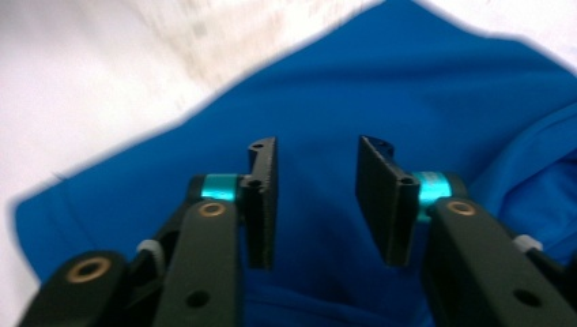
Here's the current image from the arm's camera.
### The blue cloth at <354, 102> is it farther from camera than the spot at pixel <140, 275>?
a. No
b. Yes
b

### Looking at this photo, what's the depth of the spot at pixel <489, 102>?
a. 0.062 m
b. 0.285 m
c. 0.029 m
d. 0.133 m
d

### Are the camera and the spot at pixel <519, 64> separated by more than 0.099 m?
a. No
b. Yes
b

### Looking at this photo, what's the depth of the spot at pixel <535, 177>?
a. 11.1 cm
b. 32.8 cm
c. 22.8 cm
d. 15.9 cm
a

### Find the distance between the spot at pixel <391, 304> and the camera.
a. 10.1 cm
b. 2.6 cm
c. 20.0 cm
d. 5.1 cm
a

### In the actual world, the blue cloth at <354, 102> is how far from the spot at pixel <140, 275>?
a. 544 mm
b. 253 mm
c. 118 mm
c

